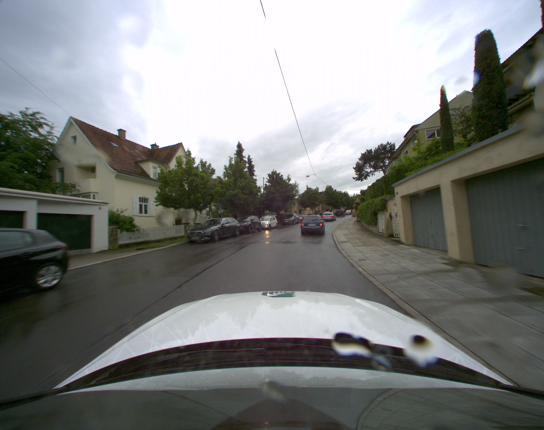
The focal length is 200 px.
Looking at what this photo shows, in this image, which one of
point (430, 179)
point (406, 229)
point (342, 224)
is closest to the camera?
point (430, 179)

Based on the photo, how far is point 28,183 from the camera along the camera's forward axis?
13.9 m

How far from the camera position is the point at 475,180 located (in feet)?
16.7

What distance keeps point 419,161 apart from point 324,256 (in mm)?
18553

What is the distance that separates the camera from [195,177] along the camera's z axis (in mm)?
15274

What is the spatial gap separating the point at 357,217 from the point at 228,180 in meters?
15.5

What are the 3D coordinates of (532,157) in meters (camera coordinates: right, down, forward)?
(4.68, -1.00, 3.71)

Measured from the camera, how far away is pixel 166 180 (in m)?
14.2

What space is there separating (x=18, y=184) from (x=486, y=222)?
23317 millimetres

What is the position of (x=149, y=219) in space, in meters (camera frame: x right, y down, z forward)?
(-11.63, 0.48, 18.80)

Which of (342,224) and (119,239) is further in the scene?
(342,224)

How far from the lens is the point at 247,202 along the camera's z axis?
24129 millimetres

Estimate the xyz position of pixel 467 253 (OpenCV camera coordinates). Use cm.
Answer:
(502, 103, 533)

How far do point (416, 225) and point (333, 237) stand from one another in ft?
15.3

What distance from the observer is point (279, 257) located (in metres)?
7.37

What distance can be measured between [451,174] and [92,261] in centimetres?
1251

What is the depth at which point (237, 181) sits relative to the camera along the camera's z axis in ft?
70.0

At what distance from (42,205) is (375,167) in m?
46.0

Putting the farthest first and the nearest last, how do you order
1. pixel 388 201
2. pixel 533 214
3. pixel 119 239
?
pixel 119 239
pixel 388 201
pixel 533 214

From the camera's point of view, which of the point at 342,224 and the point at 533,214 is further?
the point at 342,224

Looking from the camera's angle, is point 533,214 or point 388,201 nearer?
point 533,214

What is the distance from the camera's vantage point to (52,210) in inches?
399

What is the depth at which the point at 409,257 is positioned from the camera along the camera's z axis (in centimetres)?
638
